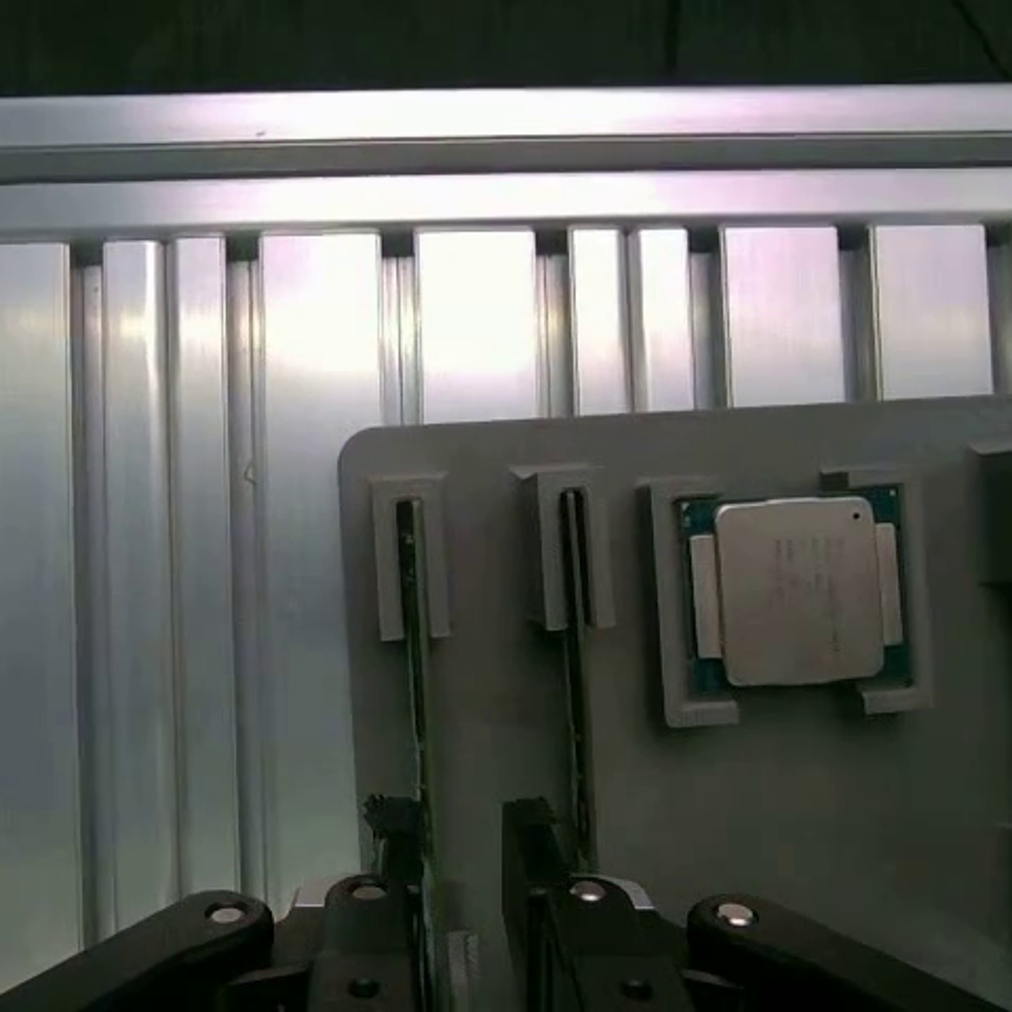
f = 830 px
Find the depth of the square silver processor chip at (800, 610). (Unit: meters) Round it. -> 0.19 m
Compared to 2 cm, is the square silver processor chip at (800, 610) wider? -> yes
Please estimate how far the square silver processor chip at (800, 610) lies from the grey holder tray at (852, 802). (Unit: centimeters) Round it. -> 5 cm
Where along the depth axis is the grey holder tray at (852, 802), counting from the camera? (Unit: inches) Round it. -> 8 in
